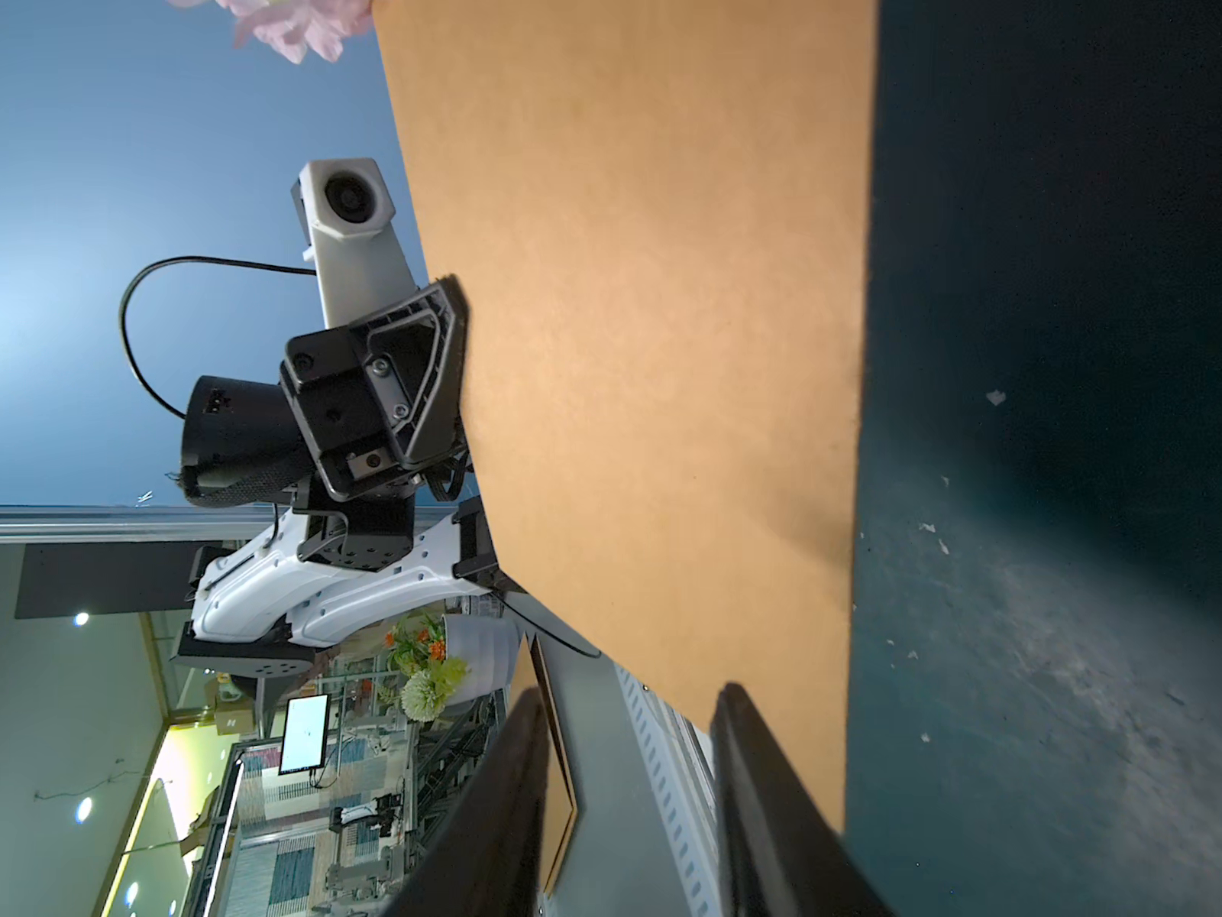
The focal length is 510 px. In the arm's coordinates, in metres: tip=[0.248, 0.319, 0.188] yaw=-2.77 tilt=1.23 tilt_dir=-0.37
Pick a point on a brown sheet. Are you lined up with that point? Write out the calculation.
Brown sheet: pixel (638, 144)
Going straight down, the gripper lands at: (825, 694)
Offset right in the picture ≈ 0.014 m, ignoring height (the point only appears left of the landing spot because of the viewpoint)
Offset up in the picture ≈ 0.104 m
Picture right, in the arm's axes = (cos(yaw), sin(yaw)) = (cos(-2.77), sin(-2.77)) = (-0.932, -0.363)
Picture up, in the arm's axes = (-sin(yaw), cos(yaw)) = (0.363, -0.932)
Move = offset right · picture right + offset up · picture up = 0.014 · (-0.932, -0.363) + 0.104 · (0.363, -0.932) = (0.025, -0.102) m
Goal = tip + move = (0.248, 0.319) + (0.025, -0.102) = (0.273, 0.217) m
Length of the move = √(0.025² + (-0.102)²) = 0.105 m
Lined up (within 0.02 m)? 0.105 ≥ 0.02, so no
